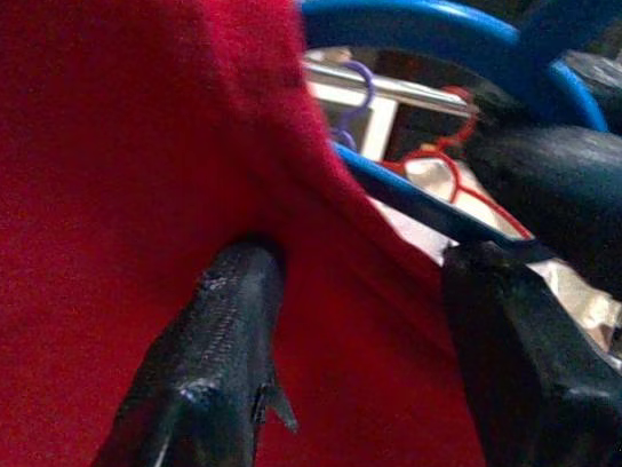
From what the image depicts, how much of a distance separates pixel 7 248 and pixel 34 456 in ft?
0.22

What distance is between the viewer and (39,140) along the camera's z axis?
8.5cm

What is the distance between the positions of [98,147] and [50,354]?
5.8 cm

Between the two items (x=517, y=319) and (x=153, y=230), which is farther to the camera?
(x=153, y=230)

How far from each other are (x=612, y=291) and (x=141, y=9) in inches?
3.22

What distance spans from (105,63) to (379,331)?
0.243ft

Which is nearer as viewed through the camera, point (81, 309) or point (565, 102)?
point (565, 102)

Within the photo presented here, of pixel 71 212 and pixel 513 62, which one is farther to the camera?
pixel 71 212

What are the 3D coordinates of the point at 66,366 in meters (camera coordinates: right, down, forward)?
(-0.061, 0.033, 0.117)

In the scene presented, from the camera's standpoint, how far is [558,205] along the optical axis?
0.06m

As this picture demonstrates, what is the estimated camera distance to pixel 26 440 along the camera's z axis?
126mm

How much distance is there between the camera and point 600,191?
61 mm

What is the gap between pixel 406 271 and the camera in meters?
0.09

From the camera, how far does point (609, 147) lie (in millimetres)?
64

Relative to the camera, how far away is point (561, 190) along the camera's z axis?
0.06m

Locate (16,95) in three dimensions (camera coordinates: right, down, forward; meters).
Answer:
(-0.051, -0.024, 0.080)

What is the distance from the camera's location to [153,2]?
0.224 feet

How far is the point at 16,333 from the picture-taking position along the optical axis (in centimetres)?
10.9

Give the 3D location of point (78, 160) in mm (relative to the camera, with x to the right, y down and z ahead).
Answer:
(-44, -14, 88)

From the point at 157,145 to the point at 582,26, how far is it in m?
0.07

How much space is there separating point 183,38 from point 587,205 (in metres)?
0.06
